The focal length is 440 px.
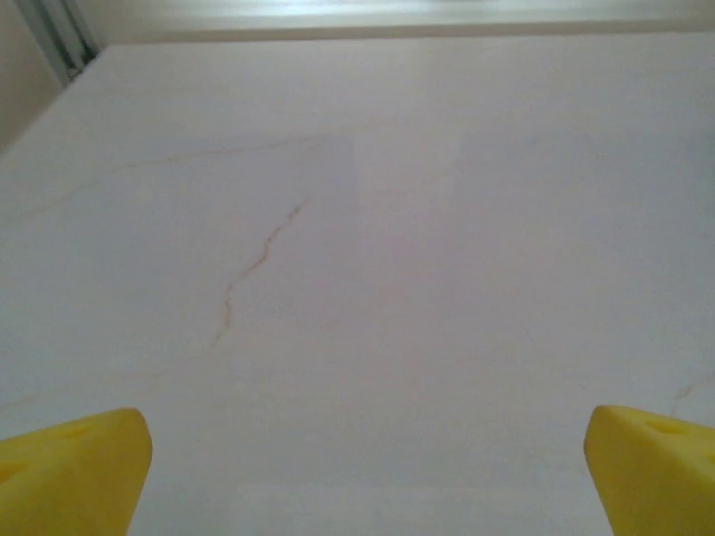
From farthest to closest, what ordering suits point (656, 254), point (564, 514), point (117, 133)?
point (117, 133) > point (656, 254) > point (564, 514)

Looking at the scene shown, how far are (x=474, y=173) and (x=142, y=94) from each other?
10.58 inches

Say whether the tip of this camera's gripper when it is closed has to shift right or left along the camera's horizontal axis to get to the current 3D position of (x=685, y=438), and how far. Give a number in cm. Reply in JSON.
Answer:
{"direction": "right", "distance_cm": 5.4}

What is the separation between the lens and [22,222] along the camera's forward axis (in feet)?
0.831

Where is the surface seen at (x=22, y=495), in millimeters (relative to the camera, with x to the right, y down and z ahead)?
(-47, 32, 62)

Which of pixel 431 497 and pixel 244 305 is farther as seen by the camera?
pixel 244 305

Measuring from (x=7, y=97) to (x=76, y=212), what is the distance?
18.4 centimetres

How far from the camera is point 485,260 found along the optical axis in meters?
0.223

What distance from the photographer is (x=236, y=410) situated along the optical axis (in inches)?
6.90

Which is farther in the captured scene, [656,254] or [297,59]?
[297,59]

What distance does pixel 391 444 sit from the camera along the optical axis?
0.164 m

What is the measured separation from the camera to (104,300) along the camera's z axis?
21.4 cm

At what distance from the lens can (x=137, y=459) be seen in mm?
90

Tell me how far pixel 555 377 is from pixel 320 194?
15.8 centimetres

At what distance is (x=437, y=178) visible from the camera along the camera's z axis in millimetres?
267

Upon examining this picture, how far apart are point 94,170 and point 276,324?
0.596 feet

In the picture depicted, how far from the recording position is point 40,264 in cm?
23.2

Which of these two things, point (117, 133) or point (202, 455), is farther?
point (117, 133)

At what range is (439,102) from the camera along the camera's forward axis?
32.4cm

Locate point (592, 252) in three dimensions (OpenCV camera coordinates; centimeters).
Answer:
(12.0, -0.7, 22.4)

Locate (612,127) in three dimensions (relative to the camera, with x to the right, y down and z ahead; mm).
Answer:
(173, -95, 296)

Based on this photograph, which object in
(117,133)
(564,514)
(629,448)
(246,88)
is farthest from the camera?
(246,88)

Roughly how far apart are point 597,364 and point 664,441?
0.122 m

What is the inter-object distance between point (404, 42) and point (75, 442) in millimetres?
401

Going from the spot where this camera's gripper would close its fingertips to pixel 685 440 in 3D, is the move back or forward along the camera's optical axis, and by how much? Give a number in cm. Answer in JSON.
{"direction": "back", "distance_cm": 2.1}

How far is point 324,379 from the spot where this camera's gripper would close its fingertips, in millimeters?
92

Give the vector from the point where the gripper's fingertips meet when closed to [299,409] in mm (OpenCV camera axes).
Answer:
(-25, 22, 81)
